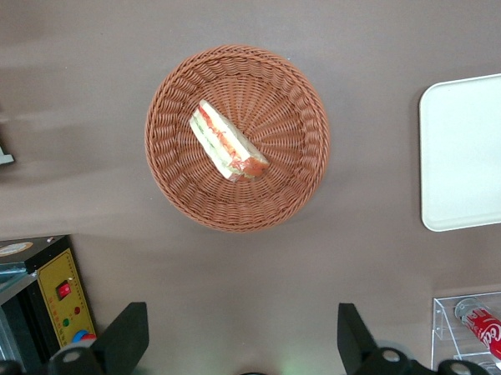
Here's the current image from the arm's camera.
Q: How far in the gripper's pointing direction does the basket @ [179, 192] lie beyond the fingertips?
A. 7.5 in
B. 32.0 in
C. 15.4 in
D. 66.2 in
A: C. 15.4 in
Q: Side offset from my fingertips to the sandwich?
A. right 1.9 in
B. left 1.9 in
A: B. left 1.9 in
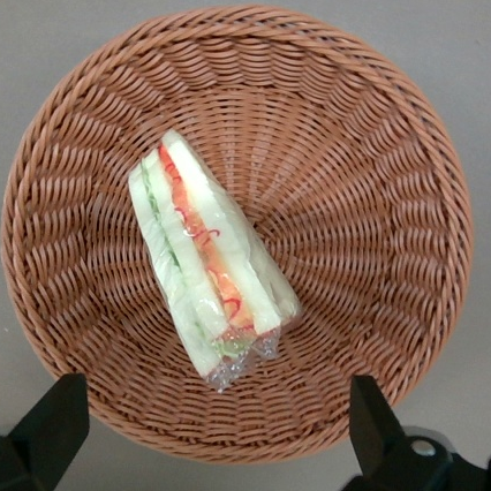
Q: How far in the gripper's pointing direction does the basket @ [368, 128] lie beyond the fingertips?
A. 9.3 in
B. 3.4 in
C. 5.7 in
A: C. 5.7 in
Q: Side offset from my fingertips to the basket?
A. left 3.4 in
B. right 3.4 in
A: B. right 3.4 in
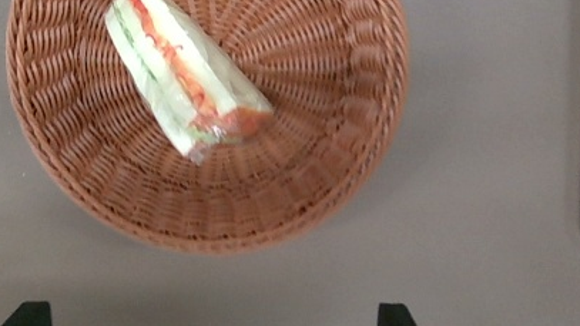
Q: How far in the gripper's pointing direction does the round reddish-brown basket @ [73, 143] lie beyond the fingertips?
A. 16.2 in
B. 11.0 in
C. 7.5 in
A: B. 11.0 in
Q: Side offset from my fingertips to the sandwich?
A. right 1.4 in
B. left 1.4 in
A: B. left 1.4 in
